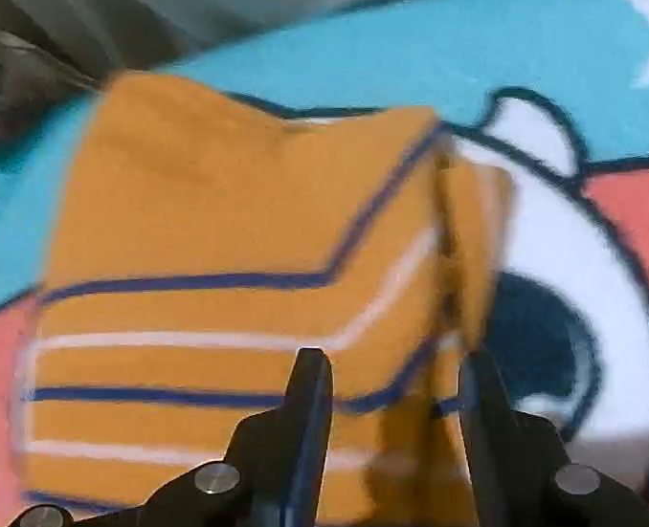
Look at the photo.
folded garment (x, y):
(231, 310)
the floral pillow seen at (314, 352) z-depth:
no floral pillow visible
